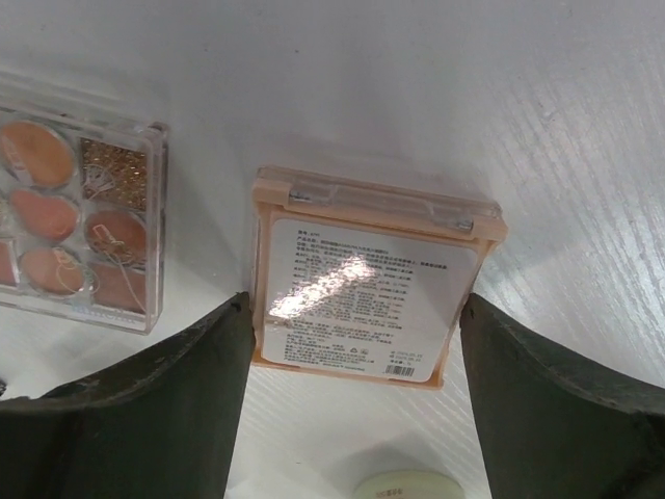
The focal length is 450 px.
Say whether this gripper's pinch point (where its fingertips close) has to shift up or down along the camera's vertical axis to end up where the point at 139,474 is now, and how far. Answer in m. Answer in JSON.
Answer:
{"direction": "down", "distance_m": 0.019}

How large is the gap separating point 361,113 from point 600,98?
60 mm

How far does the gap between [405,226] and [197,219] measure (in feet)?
0.203

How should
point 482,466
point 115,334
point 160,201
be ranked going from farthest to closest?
1. point 482,466
2. point 115,334
3. point 160,201

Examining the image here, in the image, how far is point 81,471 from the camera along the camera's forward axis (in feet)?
0.195

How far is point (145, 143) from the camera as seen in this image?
0.397ft

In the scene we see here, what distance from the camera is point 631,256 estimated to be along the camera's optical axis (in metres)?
0.131

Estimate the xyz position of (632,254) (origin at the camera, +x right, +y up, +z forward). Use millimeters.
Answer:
(92, -1, 130)

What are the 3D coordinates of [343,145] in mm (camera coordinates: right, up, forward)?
(3, 28, 119)

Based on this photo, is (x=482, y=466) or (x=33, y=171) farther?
(x=482, y=466)

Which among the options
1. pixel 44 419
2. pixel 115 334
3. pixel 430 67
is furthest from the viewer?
pixel 115 334

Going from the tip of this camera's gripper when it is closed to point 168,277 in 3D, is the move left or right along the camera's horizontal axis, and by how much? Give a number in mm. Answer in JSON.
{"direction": "left", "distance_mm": 62}

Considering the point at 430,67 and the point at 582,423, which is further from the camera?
the point at 430,67

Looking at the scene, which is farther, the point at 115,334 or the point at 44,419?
the point at 115,334

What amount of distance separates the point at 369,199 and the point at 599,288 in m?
0.082

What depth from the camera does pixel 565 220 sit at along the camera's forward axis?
126 mm

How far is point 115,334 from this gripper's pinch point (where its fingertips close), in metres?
0.089

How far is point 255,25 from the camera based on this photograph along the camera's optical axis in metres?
0.104

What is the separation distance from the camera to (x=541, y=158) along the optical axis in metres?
0.116

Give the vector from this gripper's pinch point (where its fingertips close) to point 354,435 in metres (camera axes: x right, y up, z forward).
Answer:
(0.001, -0.063, 0.042)

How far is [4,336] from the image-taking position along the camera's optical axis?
170 mm

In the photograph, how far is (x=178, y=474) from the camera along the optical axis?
0.289ft

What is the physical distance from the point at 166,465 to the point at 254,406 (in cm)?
10.6

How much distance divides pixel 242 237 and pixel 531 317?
9.9 cm

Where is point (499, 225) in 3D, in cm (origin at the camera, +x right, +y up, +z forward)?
(4.7, 0.7, 12.3)

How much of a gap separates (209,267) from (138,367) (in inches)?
2.31

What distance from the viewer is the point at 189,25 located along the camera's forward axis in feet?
0.346
